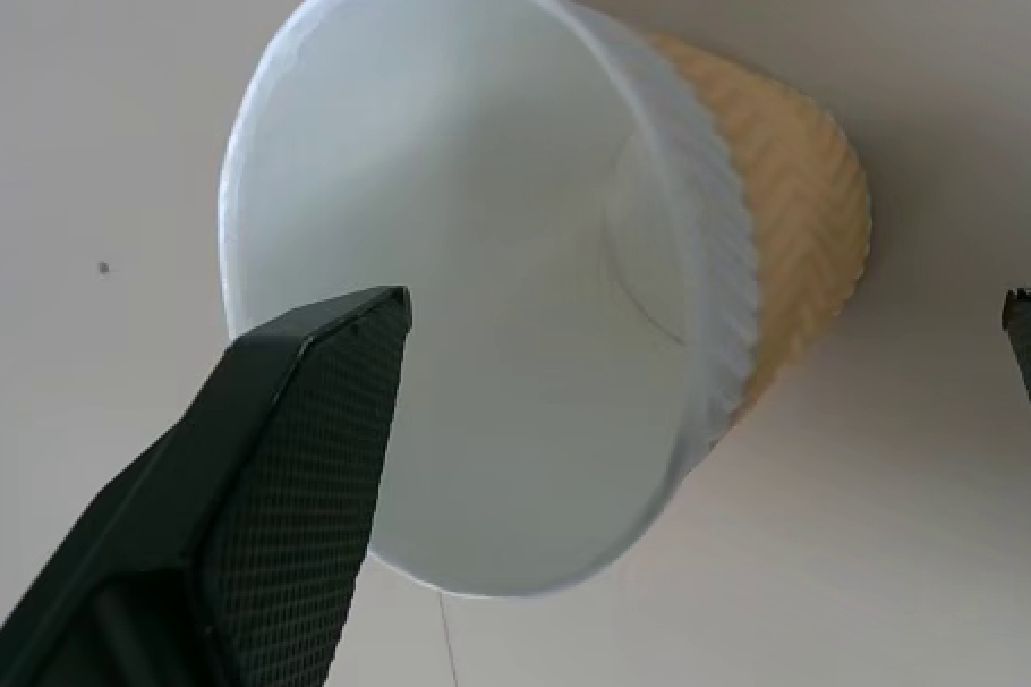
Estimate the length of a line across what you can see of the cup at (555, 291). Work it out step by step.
Actual size ≈ 7.7 cm
Edges: (272, 41), (720, 438)
Size in pixels = √((720 - 272)² + (438 - 41)²) = 599 px
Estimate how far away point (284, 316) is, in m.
0.087
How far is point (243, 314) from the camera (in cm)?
13.0
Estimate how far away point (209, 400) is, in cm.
6.8
